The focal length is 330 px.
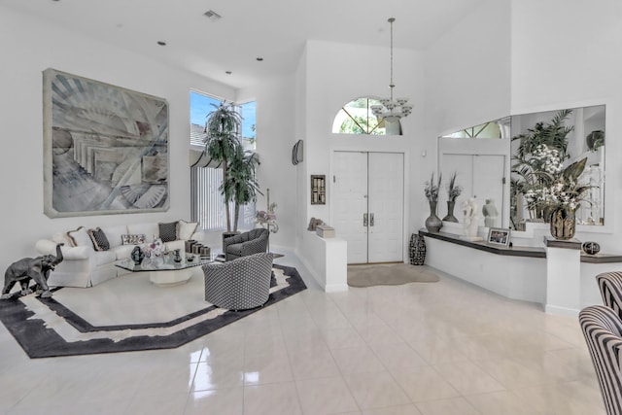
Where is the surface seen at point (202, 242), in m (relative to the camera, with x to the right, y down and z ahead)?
(-2.61, 0.84, 7.87)

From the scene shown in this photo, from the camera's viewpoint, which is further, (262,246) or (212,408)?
(262,246)

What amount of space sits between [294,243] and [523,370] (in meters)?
5.77

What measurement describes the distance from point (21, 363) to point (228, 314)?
1934mm

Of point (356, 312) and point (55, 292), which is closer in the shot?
point (356, 312)

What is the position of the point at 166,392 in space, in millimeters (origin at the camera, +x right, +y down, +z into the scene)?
(-1101, 1408, 2488)

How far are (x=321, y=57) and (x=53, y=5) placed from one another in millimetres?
4428

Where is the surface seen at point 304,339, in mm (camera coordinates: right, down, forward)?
(-66, 1375, 3393)

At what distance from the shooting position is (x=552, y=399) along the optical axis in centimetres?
240

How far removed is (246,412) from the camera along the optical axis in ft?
7.42

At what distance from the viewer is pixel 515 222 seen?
4.89 m

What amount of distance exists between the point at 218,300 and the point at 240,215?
16.6ft

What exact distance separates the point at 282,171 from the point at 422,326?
547cm

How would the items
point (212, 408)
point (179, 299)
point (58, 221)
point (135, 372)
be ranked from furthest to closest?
point (58, 221) > point (179, 299) > point (135, 372) > point (212, 408)

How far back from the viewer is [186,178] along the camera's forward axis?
7.96 m

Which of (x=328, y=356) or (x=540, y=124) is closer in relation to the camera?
(x=328, y=356)

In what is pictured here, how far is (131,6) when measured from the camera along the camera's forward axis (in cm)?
520

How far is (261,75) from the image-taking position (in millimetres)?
8188

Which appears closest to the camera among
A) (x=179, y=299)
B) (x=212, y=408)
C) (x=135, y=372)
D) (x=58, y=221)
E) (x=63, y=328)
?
(x=212, y=408)

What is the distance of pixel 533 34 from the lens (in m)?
4.62

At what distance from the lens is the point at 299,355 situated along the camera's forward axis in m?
3.06

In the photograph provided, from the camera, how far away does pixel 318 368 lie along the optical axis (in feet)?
9.27

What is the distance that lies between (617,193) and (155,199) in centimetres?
800
